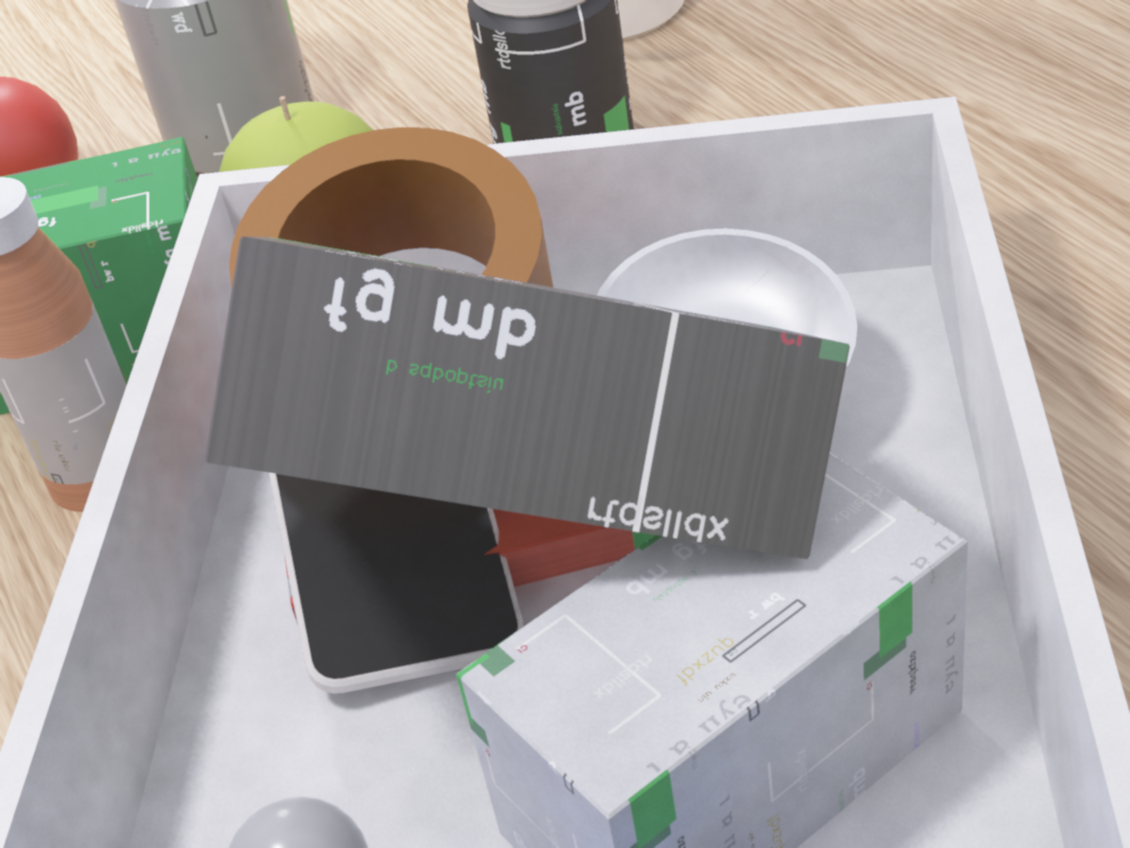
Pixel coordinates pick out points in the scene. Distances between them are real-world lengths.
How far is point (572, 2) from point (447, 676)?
31.1cm

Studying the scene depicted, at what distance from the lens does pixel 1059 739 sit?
46.4 centimetres

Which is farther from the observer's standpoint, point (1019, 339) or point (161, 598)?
point (161, 598)

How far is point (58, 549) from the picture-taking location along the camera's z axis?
62.7cm

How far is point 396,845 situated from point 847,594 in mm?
160

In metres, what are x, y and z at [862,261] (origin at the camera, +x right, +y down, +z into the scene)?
(0.121, -0.066, 0.679)

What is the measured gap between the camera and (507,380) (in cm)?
44.3

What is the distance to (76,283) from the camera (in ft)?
1.95

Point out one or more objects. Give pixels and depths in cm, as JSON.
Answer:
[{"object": "box", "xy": [524, 398], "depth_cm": 44.4}]

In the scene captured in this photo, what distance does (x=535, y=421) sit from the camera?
0.45 m

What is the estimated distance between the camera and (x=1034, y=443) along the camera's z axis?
49.2 centimetres

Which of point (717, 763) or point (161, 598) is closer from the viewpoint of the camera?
point (717, 763)

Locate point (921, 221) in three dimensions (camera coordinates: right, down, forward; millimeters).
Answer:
(142, -81, 665)

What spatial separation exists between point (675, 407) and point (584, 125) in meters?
0.32

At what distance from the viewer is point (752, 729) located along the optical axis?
0.43 metres

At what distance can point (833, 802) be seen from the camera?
485 mm

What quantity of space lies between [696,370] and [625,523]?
0.04m

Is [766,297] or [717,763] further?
[766,297]
